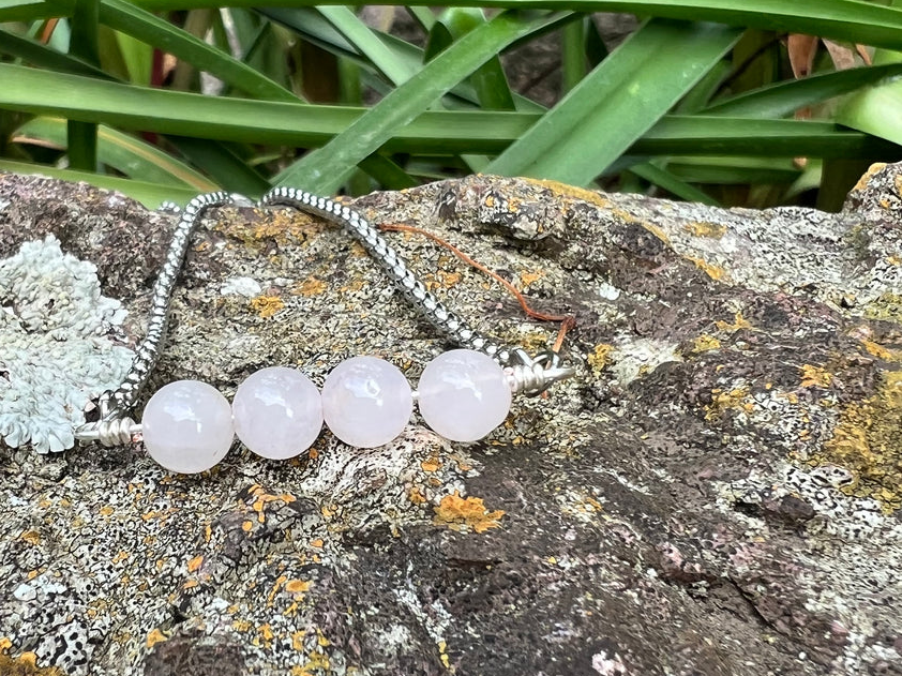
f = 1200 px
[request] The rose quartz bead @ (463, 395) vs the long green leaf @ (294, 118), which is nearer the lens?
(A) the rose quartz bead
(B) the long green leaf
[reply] (A)
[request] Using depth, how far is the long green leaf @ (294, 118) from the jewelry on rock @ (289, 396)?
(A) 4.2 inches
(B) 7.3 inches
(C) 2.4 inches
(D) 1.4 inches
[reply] (C)
